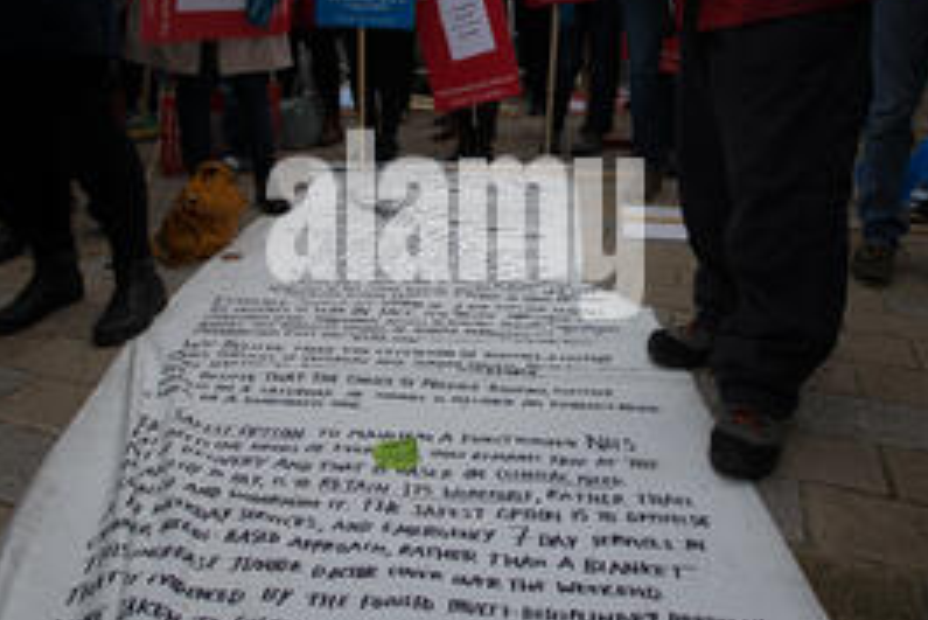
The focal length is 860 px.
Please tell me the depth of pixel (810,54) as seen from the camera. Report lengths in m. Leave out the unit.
1.36

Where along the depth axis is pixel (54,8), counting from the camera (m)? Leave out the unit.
1.86

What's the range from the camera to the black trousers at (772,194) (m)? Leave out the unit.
1.42

